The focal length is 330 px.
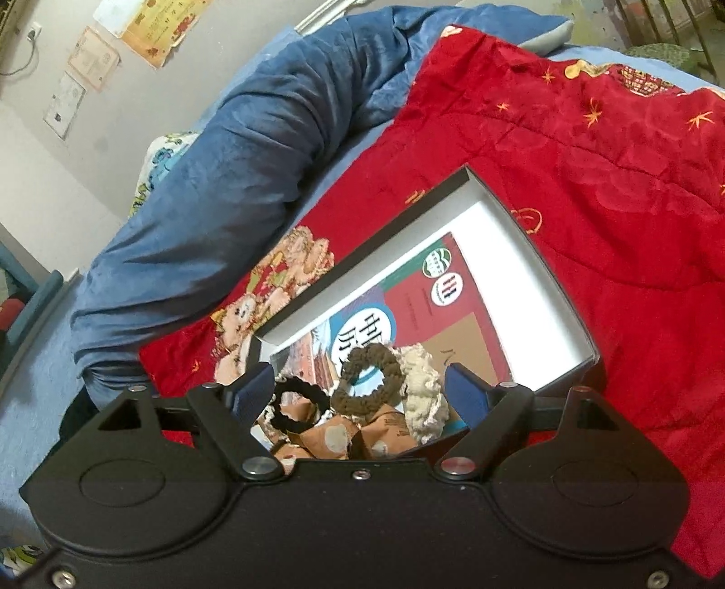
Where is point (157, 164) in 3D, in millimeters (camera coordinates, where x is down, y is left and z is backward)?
(-364, 612, -842)

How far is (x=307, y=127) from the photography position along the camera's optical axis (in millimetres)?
646

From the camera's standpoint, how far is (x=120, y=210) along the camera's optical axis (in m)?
1.23

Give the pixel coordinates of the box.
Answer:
(453,195)

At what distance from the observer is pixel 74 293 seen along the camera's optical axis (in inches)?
35.62

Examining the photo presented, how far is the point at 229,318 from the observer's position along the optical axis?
23.70 inches

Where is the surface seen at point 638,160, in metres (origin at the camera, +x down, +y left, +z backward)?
(-0.097, -0.216, -0.182)

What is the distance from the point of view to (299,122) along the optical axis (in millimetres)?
629

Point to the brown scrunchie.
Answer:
[372, 381]

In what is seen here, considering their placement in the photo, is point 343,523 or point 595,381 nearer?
point 343,523

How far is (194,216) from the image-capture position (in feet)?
2.00

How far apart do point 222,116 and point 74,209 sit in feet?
3.49

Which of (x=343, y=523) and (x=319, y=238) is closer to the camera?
(x=343, y=523)

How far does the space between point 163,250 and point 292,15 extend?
0.86 meters

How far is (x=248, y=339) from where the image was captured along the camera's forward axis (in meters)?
0.50

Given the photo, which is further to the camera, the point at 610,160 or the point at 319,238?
the point at 319,238

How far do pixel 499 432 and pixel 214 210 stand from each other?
66.0 cm

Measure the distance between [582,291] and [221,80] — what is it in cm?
123.0

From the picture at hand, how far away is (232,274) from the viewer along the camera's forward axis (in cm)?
69.0
